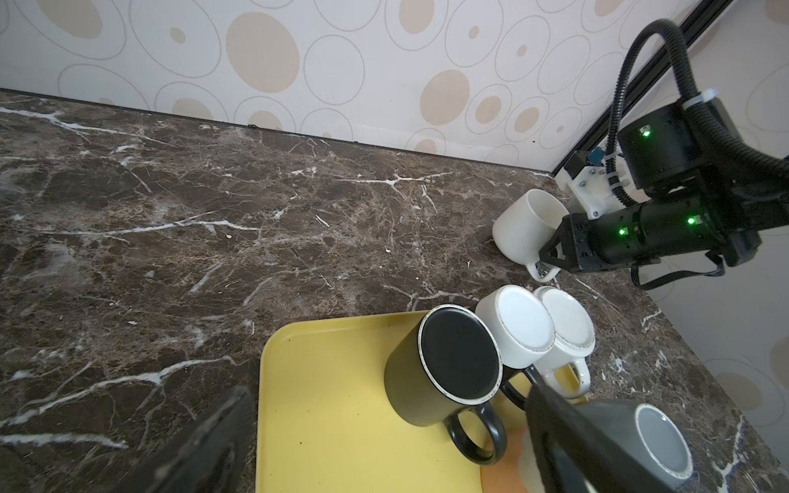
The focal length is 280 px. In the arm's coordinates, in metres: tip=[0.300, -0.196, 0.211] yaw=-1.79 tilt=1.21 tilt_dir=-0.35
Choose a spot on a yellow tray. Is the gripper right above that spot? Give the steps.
Yellow tray: at (335, 440)
Going straight down, the gripper lands at: (314, 468)
Error right in the image ~ 0.015 m
Error up in the image ~ 0.019 m
Image right, in the arm's axes = (cos(yaw), sin(yaw)) = (cos(-1.79), sin(-1.79)) = (-0.217, -0.976)
Image up, in the arm's axes = (-sin(yaw), cos(yaw)) = (0.976, -0.217)
Move = error right * image right + error up * image up = 0.015 * (-0.217, -0.976) + 0.019 * (0.976, -0.217) = (0.015, -0.019) m
Goal = tip + move = (0.300, -0.196) + (0.015, -0.019) = (0.315, -0.215) m
Distance to move = sqrt(0.015**2 + (-0.019)**2) = 0.024 m
Lined up (within 0.02 m)? 0.024 >= 0.02, so no
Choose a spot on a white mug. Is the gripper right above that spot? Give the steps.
White mug: at (524, 228)
Going straight down, the gripper lands at: (314, 468)
Error right in the image ~ 0.260 m
Error up in the image ~ 0.271 m
Image right, in the arm's axes = (cos(yaw), sin(yaw)) = (cos(-1.79), sin(-1.79)) = (-0.217, -0.976)
Image up, in the arm's axes = (-sin(yaw), cos(yaw)) = (0.976, -0.217)
Move = error right * image right + error up * image up = 0.260 * (-0.217, -0.976) + 0.271 * (0.976, -0.217) = (0.208, -0.313) m
Goal = tip + move = (0.300, -0.196) + (0.208, -0.313) = (0.508, -0.509) m
Distance to move = sqrt(0.208**2 + (-0.313)**2) = 0.376 m
Lined up (within 0.02 m)? 0.376 >= 0.02, so no
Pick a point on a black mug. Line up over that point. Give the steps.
Black mug: at (442, 374)
Going straight down, the gripper lands at: (314, 468)
Error right in the image ~ 0.079 m
Error up in the image ~ 0.049 m
Image right, in the arm's axes = (cos(yaw), sin(yaw)) = (cos(-1.79), sin(-1.79)) = (-0.217, -0.976)
Image up, in the arm's axes = (-sin(yaw), cos(yaw)) = (0.976, -0.217)
Move = error right * image right + error up * image up = 0.079 * (-0.217, -0.976) + 0.049 * (0.976, -0.217) = (0.031, -0.088) m
Goal = tip + move = (0.300, -0.196) + (0.031, -0.088) = (0.331, -0.284) m
Distance to move = sqrt(0.031**2 + (-0.088)**2) = 0.093 m
Lined up to begin with (within 0.02 m)? 0.093 >= 0.02, so no
